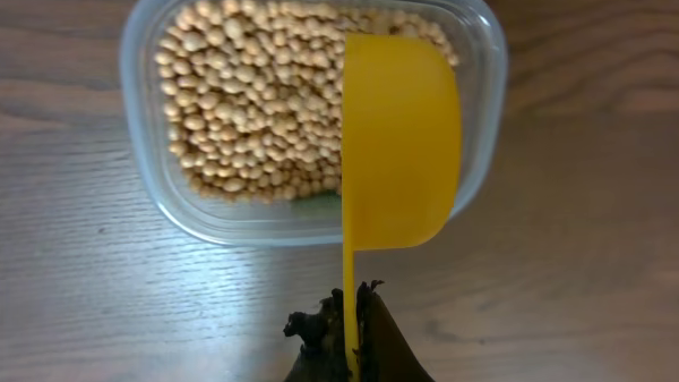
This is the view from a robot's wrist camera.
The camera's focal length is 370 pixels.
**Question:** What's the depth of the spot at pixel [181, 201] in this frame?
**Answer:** The depth is 161 mm.

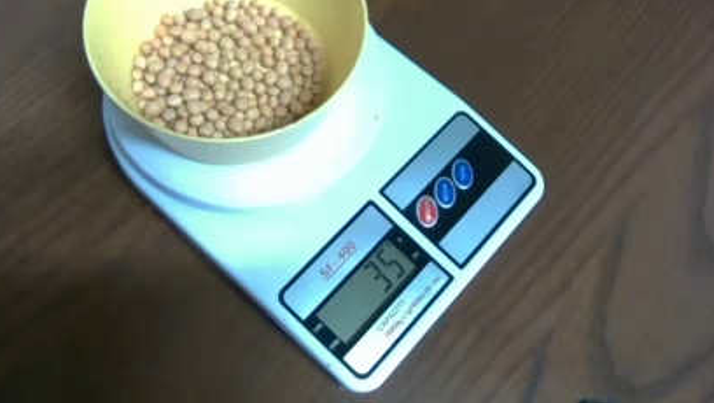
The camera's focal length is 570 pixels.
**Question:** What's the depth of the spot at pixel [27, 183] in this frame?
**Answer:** The depth is 281 mm.

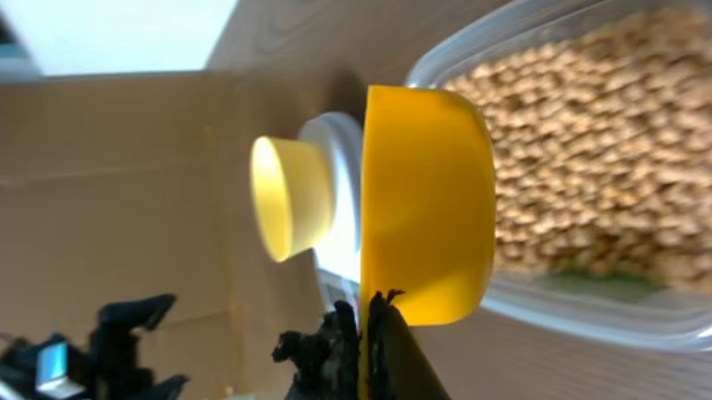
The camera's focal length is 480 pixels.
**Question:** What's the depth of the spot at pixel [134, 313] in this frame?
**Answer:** The depth is 556 mm.

